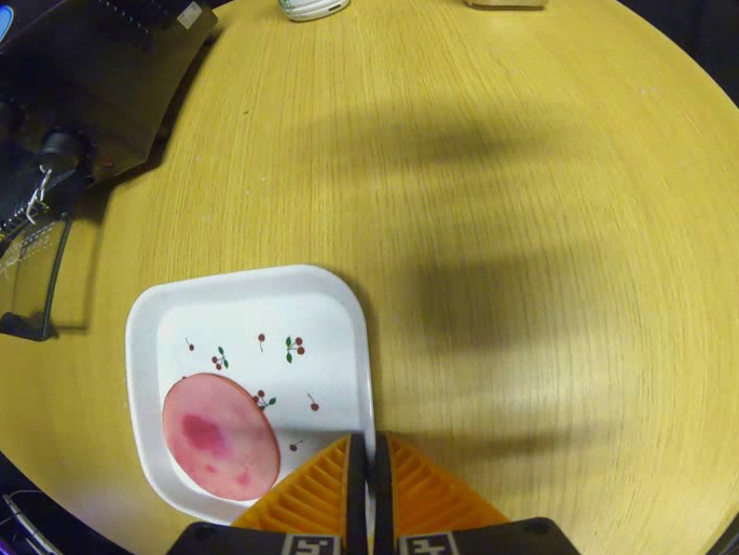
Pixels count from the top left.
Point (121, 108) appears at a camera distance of 180 millimetres.
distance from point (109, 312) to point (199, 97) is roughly 216 millimetres
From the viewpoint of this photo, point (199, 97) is 244 millimetres away.
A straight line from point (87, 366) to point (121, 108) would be 232 millimetres long.
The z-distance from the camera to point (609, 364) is 132 millimetres.
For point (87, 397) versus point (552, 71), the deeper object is point (87, 397).
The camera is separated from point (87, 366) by 212 millimetres.
